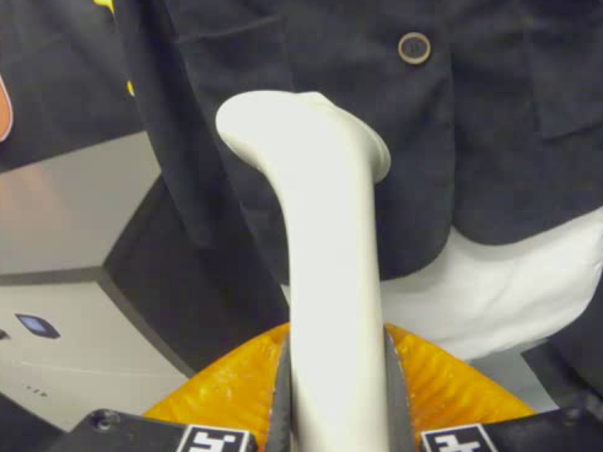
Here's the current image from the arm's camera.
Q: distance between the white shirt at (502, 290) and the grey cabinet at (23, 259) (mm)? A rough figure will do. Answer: Roughly 444 millimetres
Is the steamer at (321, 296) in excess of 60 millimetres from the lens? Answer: Yes
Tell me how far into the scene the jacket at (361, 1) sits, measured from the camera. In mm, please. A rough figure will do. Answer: Roughly 229 millimetres
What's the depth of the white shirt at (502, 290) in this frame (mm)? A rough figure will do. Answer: Roughly 356 millimetres
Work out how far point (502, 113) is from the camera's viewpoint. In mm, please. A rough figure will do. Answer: Roughly 265 millimetres
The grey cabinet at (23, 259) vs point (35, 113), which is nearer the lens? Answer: The grey cabinet at (23, 259)
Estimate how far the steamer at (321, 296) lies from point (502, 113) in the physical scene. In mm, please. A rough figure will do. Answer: Roughly 237 millimetres
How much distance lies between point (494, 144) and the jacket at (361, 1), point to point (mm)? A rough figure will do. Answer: Roughly 162 millimetres
